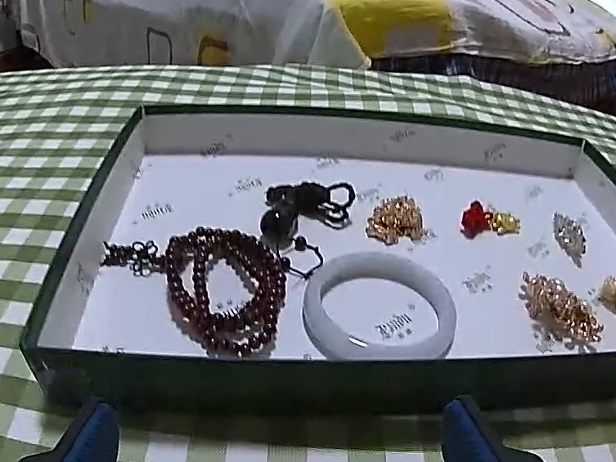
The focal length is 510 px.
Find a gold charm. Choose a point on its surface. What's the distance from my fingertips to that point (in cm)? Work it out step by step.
Where the fingertips would meet: at (281, 406), depth ~ 13.1 cm
Gold charm: at (396, 217), depth ~ 28.1 cm
Forward = object depth - fingertip depth = 28.1 - 13.1 = 15.0 cm
Right of the fingertips ~ 6.5 cm
Down from the fingertips ~ -6.7 cm
Total distance = sqrt(forward**2 + right**2 + down**2) = sqrt(15.0**2 + 6.5**2 + (-6.7)**2) = 17.7 cm
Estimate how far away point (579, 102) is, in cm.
107.8
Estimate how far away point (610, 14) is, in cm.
119.5
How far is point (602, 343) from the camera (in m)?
0.219
